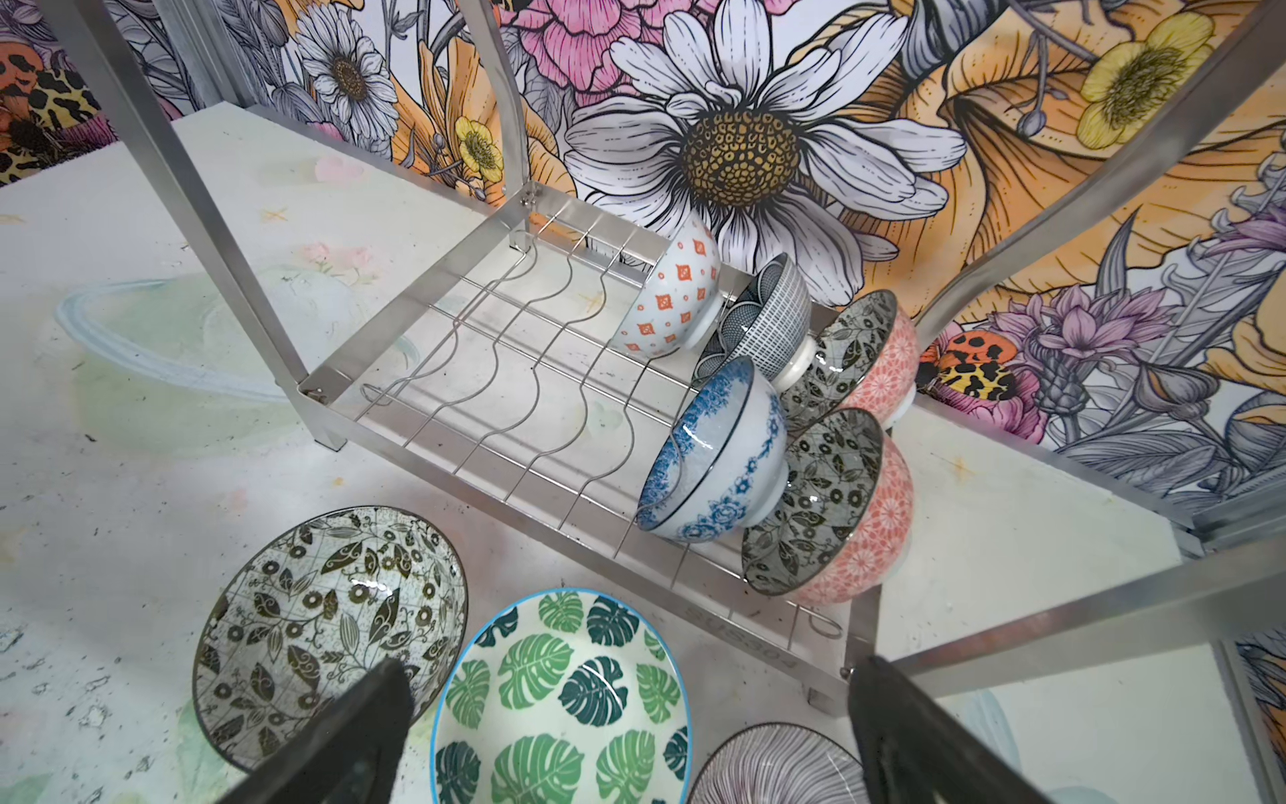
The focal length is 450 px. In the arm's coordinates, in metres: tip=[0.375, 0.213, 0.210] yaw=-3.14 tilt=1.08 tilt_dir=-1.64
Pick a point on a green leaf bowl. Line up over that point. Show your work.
Green leaf bowl: at (564, 695)
Where the gripper would land: (576, 733)
Offset right in the picture ≈ -0.008 m
Offset up in the picture ≈ 0.017 m
Picture right, in the arm's axes = (cos(yaw), sin(yaw)) = (cos(-3.14), sin(-3.14)) = (-1.000, -0.002)
Picture up, in the arm's axes = (-sin(yaw), cos(yaw)) = (0.002, -1.000)
Move = offset right × picture right + offset up × picture up = -0.008 × (-1.000, -0.002) + 0.017 × (0.002, -1.000) = (0.008, -0.017) m
New position = tip + move = (0.375, 0.213) + (0.008, -0.017) = (0.383, 0.196) m
Distance to move = √(0.008² + (-0.017)²) = 0.019 m
Lined up before moving (within 0.02 m)? 0.019 < 0.02, so yes
